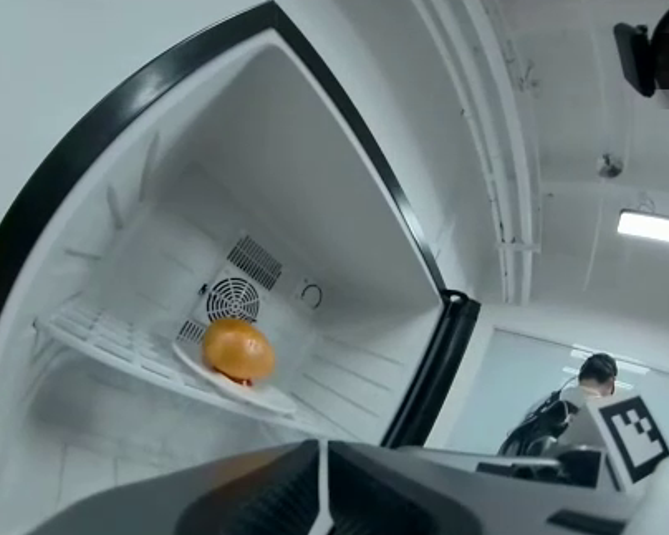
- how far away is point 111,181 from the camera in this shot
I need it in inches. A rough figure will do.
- 4 in
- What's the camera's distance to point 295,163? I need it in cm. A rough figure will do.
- 25 cm
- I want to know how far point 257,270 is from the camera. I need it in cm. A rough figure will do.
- 37 cm
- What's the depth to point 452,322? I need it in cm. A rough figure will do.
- 34 cm
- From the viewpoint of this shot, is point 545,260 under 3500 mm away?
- yes
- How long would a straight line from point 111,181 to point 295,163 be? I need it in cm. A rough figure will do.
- 17 cm
